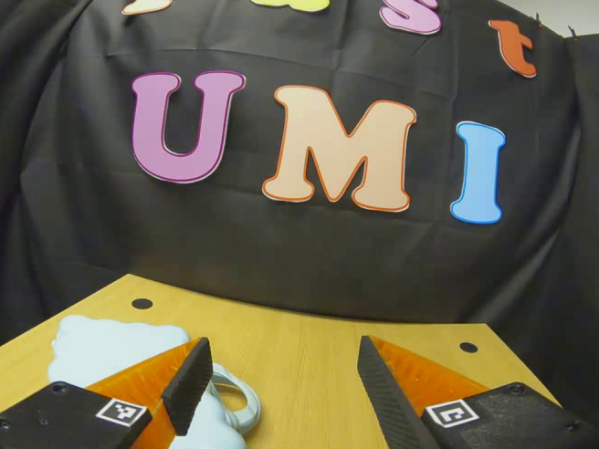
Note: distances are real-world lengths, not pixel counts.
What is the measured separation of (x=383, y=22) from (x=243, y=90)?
0.42 meters

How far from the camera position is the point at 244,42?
561 millimetres

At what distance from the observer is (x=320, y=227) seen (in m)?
0.64

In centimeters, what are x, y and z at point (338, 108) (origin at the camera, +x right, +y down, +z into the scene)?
(8.6, -28.6, 58.5)

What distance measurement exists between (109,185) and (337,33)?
721 millimetres

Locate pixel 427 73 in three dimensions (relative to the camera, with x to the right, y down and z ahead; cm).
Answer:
(31.2, -40.7, 56.4)

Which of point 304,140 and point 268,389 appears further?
point 304,140

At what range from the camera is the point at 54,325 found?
0.42 meters

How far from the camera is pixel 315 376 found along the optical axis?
47.9 cm

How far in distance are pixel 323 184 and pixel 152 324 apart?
510 millimetres

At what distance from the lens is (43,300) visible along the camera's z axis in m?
0.69

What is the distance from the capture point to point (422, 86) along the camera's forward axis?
570 mm

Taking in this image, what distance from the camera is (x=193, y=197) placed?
0.63 metres

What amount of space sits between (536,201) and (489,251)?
221mm

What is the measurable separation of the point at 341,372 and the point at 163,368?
0.49 metres

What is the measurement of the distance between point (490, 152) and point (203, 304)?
2.740ft

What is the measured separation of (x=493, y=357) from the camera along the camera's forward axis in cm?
54.0

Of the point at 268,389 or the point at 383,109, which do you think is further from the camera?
the point at 383,109

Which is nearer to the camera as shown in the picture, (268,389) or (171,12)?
(268,389)

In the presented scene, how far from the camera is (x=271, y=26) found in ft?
1.81

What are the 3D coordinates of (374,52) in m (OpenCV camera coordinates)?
(0.182, -0.457, 0.560)
